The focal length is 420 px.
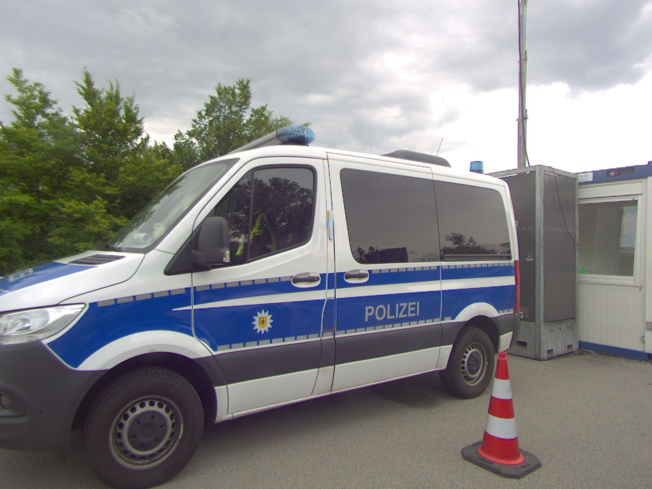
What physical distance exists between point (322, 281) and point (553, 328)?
4.70 meters

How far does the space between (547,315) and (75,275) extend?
6.16 meters

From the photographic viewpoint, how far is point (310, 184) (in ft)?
11.0

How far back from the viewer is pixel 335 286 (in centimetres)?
341

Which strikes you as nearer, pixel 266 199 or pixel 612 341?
pixel 266 199

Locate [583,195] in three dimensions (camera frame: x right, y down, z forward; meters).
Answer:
(4.11, -0.75, 6.99)

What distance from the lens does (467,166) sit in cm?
492

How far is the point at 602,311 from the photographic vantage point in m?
6.77

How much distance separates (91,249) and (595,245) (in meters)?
11.6

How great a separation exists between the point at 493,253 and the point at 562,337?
3.15 metres

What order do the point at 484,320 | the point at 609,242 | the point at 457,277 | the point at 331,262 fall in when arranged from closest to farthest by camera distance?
the point at 331,262 → the point at 457,277 → the point at 484,320 → the point at 609,242

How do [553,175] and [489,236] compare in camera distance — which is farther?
[553,175]

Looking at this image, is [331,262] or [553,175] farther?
[553,175]

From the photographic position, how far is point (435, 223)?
4.12 m

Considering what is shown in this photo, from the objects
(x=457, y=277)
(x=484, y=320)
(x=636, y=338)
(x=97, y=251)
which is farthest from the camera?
(x=636, y=338)

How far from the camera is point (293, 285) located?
3.18 m

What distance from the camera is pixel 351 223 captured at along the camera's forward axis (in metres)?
3.47

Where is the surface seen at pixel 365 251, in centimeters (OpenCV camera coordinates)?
(33, 6, 362)

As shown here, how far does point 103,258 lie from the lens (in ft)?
8.35

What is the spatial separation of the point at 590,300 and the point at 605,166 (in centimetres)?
203

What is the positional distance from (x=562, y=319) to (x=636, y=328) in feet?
3.06

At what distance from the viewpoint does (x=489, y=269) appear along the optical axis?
465cm

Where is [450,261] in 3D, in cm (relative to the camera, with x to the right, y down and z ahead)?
(120, 16, 417)
